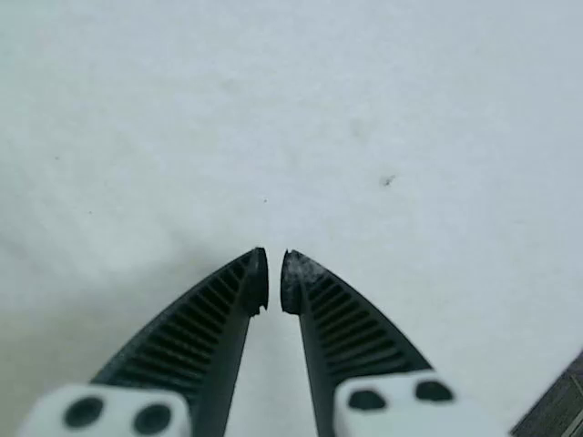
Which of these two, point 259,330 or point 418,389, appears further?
point 259,330

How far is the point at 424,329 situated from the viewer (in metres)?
0.18

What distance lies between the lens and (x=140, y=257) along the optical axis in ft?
0.48

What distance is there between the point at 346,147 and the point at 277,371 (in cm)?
9.5

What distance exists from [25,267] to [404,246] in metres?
0.14

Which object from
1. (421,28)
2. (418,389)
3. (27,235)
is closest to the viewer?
(418,389)

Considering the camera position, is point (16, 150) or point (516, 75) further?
point (516, 75)

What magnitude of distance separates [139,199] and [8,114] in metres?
0.05

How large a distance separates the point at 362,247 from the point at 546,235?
0.10 metres

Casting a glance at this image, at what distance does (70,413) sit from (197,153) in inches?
4.14

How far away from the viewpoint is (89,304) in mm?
143

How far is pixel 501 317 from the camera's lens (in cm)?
19.6

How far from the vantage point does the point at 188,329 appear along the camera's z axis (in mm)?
97

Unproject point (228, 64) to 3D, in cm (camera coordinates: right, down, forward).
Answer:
(-2.9, -6.2, 16.5)

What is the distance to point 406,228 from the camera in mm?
180

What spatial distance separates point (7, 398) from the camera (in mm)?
131

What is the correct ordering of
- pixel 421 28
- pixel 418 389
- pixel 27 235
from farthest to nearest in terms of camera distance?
pixel 421 28 > pixel 27 235 > pixel 418 389

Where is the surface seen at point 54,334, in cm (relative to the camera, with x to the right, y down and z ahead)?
(-8.3, 3.9, 13.9)

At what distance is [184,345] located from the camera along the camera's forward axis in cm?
9.1

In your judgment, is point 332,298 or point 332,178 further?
point 332,178

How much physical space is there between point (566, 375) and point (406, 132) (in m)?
0.15

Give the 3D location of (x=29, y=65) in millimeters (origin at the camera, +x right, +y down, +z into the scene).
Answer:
(-95, -54, 144)

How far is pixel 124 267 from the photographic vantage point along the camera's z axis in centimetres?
14.7
